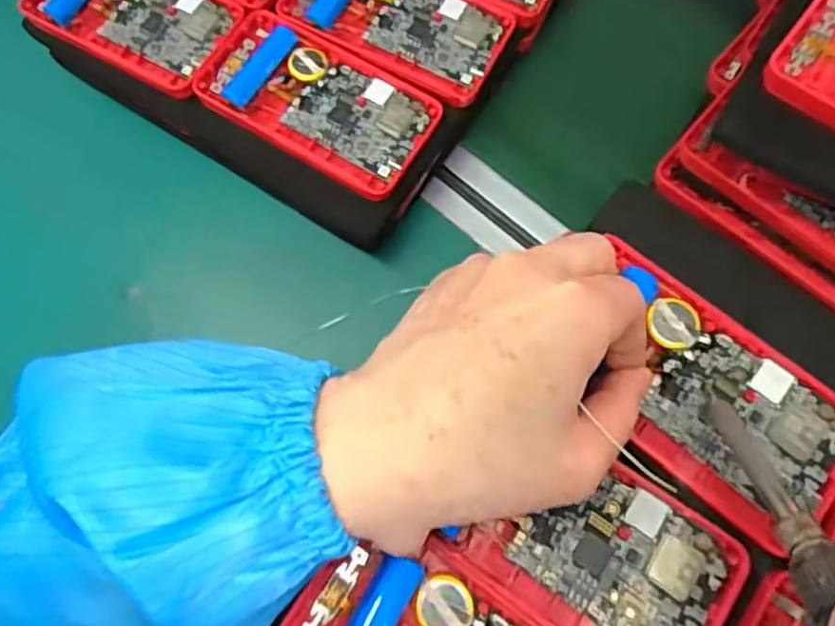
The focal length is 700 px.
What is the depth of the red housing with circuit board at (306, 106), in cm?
36.1
